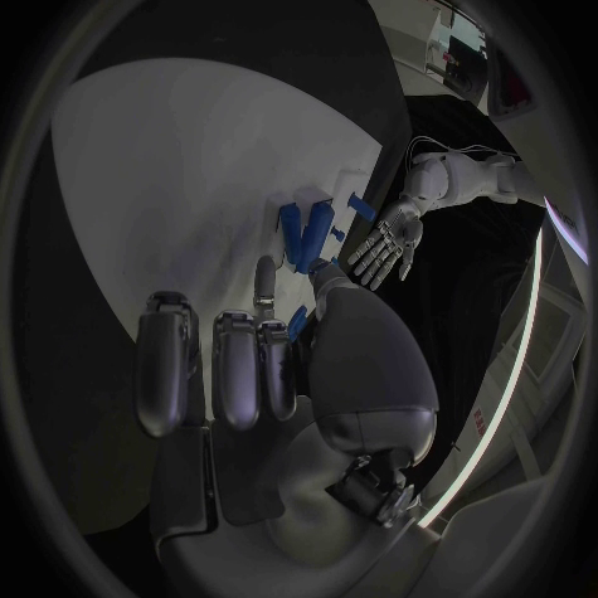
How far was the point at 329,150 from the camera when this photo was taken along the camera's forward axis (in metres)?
0.136

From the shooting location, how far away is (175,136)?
0.047m

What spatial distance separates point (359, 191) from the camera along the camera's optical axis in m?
0.252

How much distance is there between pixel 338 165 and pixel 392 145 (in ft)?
0.868

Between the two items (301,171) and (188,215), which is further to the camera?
(301,171)

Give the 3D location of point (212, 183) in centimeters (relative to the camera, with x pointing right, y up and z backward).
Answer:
(-4.5, 4.8, -7.4)

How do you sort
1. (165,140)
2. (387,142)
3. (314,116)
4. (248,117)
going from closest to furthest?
(165,140), (248,117), (314,116), (387,142)

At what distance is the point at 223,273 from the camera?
0.115 meters

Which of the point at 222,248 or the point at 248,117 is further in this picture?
the point at 222,248

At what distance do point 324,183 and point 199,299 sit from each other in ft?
0.472

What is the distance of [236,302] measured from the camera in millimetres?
148

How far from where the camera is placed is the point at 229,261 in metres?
0.114

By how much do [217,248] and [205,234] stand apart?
0.013 meters

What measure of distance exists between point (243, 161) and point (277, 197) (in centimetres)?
4.0

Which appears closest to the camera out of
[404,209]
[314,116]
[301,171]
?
[314,116]

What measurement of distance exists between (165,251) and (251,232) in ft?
0.199

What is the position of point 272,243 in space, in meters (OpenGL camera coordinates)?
(-0.023, 0.039, -0.145)

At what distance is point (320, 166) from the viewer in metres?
0.139

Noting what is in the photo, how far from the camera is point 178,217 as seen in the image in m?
0.068

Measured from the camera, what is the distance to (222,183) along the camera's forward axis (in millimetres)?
78

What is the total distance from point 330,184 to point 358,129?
6.9 cm

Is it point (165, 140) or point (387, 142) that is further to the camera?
point (387, 142)

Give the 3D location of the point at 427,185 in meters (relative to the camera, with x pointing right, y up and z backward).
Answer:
(0.291, 0.204, -0.288)
